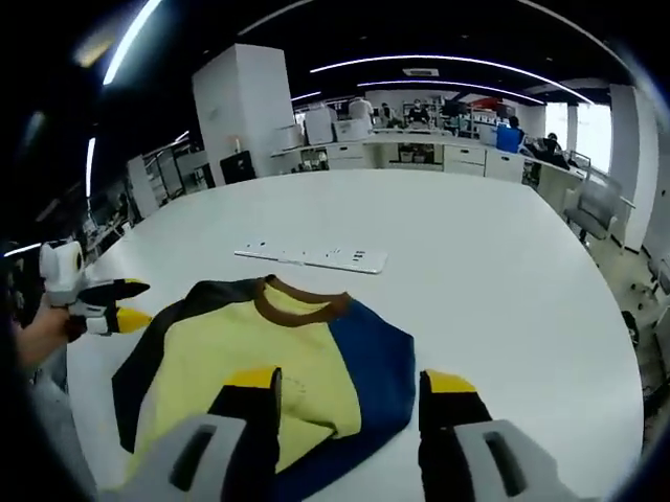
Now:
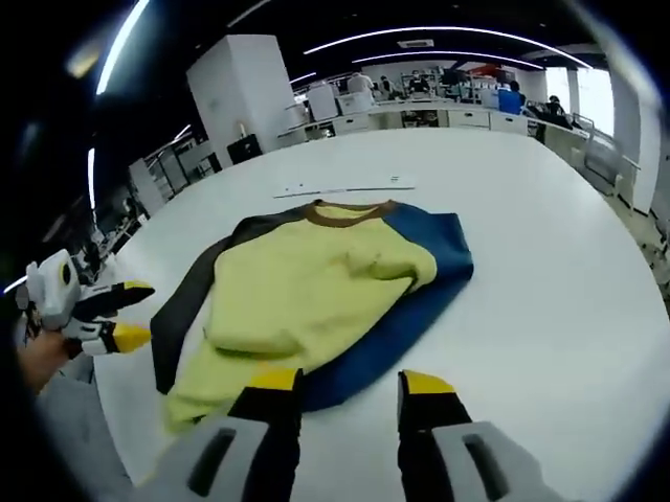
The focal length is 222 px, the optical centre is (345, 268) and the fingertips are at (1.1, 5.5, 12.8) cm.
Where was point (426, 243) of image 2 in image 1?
[362, 382]
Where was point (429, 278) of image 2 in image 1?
[353, 432]
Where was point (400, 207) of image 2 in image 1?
[354, 307]
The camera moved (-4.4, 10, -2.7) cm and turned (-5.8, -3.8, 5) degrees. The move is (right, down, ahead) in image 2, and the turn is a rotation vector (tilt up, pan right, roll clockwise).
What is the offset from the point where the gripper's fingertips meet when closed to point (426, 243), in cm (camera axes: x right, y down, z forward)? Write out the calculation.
Match in image 1: (362, 382)
Lens distortion: too large to triangulate
Depth by eye ~ 21.5 cm
Right of the camera ~ 8.3 cm
Down from the camera ~ -2.6 cm
From the fingertips = (right, down, depth) - fingertips = (8.3, -2.6, 21.5) - (1.1, 5.5, 12.8) = (7.2, -8.1, 8.7) cm
Is that point where the fingertips would close? no
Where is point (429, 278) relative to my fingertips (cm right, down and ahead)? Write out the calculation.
Match in image 1: (353, 432)
Lens distortion: too large to triangulate
Depth by eye ~ 17.3 cm
Right of the camera ~ 6.9 cm
Down from the camera ~ 0.8 cm
From the fingertips = (right, down, depth) - fingertips = (6.9, 0.8, 17.3) - (1.1, 5.5, 12.8) = (5.8, -4.7, 4.5) cm
Is that point where the fingertips would close? no
